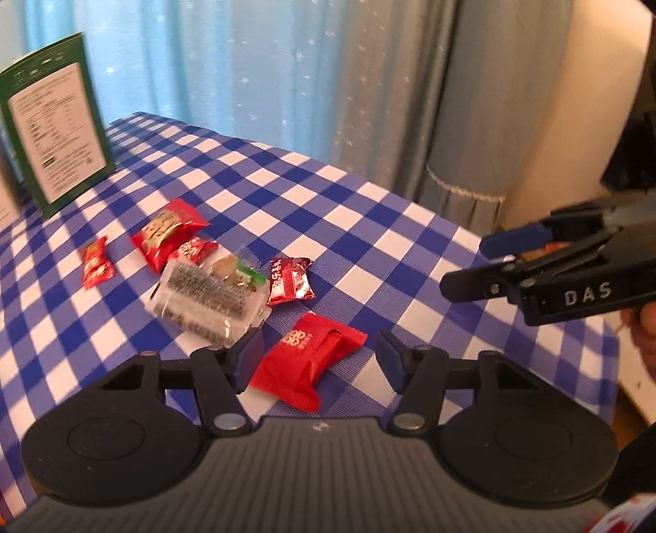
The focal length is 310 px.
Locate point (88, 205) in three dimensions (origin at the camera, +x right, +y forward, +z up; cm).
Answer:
(-27.8, 28.6, 6.5)

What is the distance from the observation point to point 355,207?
0.295 metres

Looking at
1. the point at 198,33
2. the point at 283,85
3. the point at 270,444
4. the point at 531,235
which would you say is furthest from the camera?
the point at 283,85

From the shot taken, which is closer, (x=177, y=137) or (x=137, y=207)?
(x=137, y=207)

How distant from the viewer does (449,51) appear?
0.821 meters

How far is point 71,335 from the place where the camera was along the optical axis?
0.587ft

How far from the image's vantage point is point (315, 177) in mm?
329

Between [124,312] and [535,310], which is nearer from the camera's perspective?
[535,310]

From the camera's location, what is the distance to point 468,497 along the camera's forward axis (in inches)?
1.41

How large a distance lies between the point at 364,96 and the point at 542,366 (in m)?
1.013

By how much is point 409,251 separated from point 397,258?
1.4 cm

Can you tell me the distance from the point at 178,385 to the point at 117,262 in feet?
0.683

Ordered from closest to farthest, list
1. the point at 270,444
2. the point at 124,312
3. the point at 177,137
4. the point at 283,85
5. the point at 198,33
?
the point at 270,444
the point at 124,312
the point at 177,137
the point at 198,33
the point at 283,85

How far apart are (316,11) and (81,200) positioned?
2.437 feet

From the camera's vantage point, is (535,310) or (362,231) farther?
(362,231)

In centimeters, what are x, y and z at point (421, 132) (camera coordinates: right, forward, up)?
(38.7, 105.0, 48.2)

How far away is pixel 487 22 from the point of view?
2.002ft

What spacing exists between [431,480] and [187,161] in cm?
38.6

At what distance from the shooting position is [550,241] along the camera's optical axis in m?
0.166

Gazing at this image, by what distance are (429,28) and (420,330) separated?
104.5cm

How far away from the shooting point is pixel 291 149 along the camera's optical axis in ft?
2.823

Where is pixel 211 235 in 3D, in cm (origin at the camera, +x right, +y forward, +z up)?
(-9.7, 26.2, 2.1)

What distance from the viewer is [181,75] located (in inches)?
22.68
